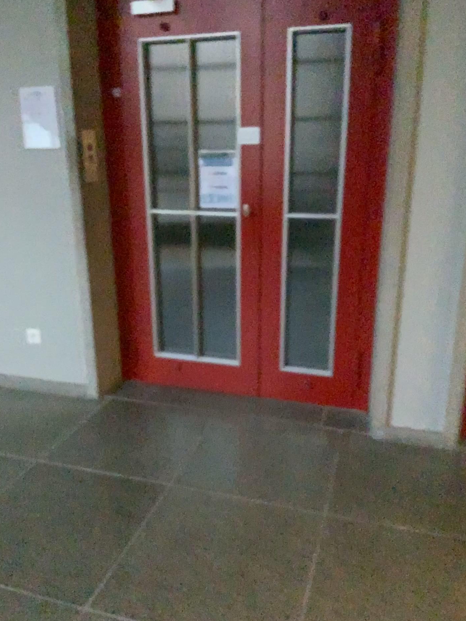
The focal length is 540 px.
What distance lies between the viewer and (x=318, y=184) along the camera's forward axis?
2.72m

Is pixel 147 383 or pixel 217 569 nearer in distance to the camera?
pixel 217 569

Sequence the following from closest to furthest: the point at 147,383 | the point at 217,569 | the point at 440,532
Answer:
the point at 217,569 → the point at 440,532 → the point at 147,383

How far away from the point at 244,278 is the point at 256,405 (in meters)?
0.73

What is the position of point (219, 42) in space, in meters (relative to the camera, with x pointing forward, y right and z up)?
(2.64, -0.07, 1.33)

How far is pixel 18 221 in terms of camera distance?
302cm

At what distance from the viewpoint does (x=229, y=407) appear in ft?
10.0

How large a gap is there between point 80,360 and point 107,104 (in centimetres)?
145

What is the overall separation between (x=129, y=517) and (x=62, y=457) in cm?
58

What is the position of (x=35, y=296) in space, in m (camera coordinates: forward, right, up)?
(3.13, -1.15, 0.08)

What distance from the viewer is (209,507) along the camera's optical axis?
2.20 m

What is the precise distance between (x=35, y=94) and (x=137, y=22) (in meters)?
0.64

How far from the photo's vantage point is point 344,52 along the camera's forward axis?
97.5 inches

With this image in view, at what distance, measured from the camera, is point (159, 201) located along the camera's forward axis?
3.04m

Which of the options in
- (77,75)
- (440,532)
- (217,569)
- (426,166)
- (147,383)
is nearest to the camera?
(217,569)

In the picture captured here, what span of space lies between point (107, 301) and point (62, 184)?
71cm

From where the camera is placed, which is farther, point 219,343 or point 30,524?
point 219,343

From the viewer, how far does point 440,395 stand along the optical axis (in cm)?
258

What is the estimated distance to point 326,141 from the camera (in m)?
2.65

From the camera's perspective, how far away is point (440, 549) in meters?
1.97

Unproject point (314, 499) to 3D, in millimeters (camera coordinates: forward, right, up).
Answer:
(2249, 338, -790)

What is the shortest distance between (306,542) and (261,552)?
177 mm

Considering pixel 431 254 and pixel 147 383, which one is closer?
pixel 431 254
